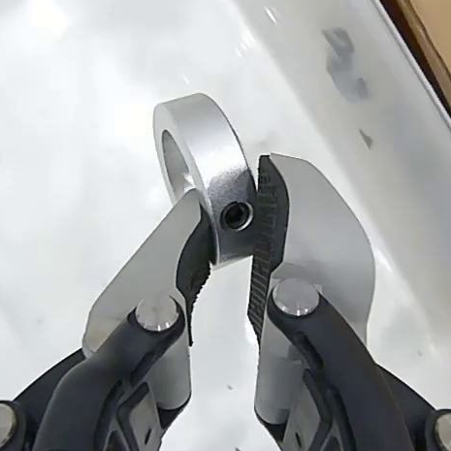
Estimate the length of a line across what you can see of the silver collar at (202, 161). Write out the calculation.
Physical size ≈ 4.6 cm
Edges: (176, 99), (243, 258)
Size in the image = √((243 - 176)² + (258 - 99)²) = 173 px
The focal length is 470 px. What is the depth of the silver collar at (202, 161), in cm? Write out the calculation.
Depth = focal length × physical size / size in the image = 470 × 4.6 / 173 = 12.5 cm
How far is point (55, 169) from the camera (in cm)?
21.9
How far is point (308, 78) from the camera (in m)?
0.206
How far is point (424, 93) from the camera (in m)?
0.128
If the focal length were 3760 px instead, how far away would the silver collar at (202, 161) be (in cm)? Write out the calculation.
Depth = focal length × physical size / size in the image = 3760 × 4.6 / 173 = 100.0 cm
